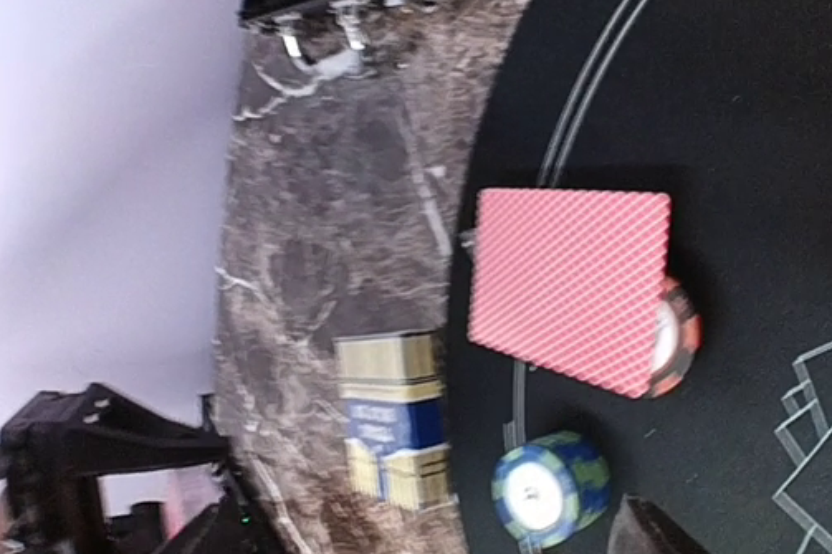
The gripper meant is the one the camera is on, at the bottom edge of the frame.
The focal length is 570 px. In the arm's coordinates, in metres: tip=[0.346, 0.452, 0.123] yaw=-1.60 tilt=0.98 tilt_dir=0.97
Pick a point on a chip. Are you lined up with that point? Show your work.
Chip: at (678, 343)
Where the gripper would land if lowered straight down: (704, 413)
Error right in the picture: about -0.004 m
Error up in the picture: about 0.025 m
Picture right, in the arm's axes = (cos(yaw), sin(yaw)) = (cos(-1.60), sin(-1.60)) = (-0.029, -1.000)
Picture up, in the arm's axes = (-sin(yaw), cos(yaw)) = (1.000, -0.029)
Move = error right * picture right + error up * picture up = -0.004 * (-0.029, -1.000) + 0.025 * (1.000, -0.029) = (0.025, 0.003) m
Target = tip + move = (0.346, 0.452) + (0.025, 0.003) = (0.371, 0.455) m
Length of the move = sqrt(0.025^2 + 0.003^2) = 0.025 m
Lined up (within 0.02 m)? 0.025 >= 0.02, so no
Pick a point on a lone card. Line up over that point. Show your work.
Lone card: at (574, 286)
Where the gripper would land if lowered straight down: (704, 413)
Error right in the picture: about -0.044 m
Error up in the picture: about 0.041 m
Picture right, in the arm's axes = (cos(yaw), sin(yaw)) = (cos(-1.60), sin(-1.60)) = (-0.029, -1.000)
Picture up, in the arm's axes = (-sin(yaw), cos(yaw)) = (1.000, -0.029)
Move = error right * picture right + error up * picture up = -0.044 * (-0.029, -1.000) + 0.041 * (1.000, -0.029) = (0.042, 0.043) m
Target = tip + move = (0.346, 0.452) + (0.042, 0.043) = (0.388, 0.495) m
Length of the move = sqrt(0.042^2 + 0.043^2) = 0.060 m
Lined up before moving (within 0.02 m)? 0.060 >= 0.02, so no
